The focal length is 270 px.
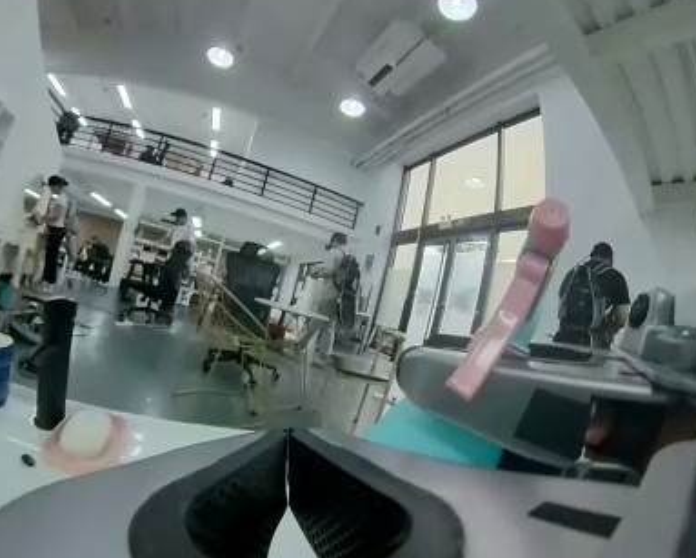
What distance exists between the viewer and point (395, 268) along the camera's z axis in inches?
229.95

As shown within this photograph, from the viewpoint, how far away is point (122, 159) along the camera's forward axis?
12.960 ft

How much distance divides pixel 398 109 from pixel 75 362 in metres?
6.620

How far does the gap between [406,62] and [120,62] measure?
18.013 feet

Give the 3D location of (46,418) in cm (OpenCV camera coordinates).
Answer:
(-36.1, 17.4, 18.5)

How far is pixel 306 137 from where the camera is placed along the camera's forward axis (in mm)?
6069

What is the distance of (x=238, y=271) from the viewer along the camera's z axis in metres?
2.221

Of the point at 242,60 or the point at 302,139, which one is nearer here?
the point at 242,60

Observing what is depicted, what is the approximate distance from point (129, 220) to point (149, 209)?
0.656 metres

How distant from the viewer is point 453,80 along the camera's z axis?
4.462m

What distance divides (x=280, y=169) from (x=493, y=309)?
5098mm

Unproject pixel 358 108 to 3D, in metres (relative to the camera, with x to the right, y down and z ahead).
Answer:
(0.328, -3.405, 5.120)

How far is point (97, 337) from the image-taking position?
1653 millimetres

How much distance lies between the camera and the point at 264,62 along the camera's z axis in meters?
4.715

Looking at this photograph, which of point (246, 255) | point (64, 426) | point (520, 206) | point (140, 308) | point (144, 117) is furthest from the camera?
point (144, 117)

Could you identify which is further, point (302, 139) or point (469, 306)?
point (302, 139)

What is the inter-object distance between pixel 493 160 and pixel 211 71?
561.1 cm

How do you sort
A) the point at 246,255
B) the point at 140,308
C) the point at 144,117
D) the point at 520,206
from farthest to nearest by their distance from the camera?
the point at 144,117, the point at 520,206, the point at 140,308, the point at 246,255

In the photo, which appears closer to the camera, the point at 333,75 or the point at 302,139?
the point at 333,75

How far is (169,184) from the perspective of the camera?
4.546 metres

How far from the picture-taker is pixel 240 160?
5506mm

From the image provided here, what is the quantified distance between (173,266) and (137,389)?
2084mm

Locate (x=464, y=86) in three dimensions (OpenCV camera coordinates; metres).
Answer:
(2.112, -3.272, 4.220)
